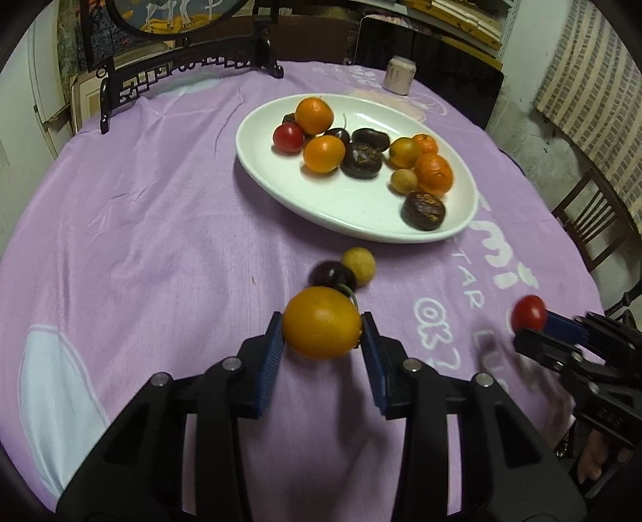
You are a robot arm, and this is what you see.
Which is nearest the camera out of the surface at 504,265 and the surface at 136,242?
Answer: the surface at 136,242
How far is the surface at 218,192 from me, looking through this camera?
Answer: about 20.1 centimeters
Looking from the camera, how much further away is the surface at 147,170 than the surface at 122,292?
Answer: about 7.1 centimeters
Q: distance between the surface at 301,297 and the surface at 122,292?
Answer: about 13.7 centimeters
Farther one, the surface at 158,180 or the surface at 301,297?
Answer: the surface at 158,180
I need the actual distance from the surface at 158,180 to the surface at 218,192, not the on-screen one.
Answer: about 7.2 centimeters
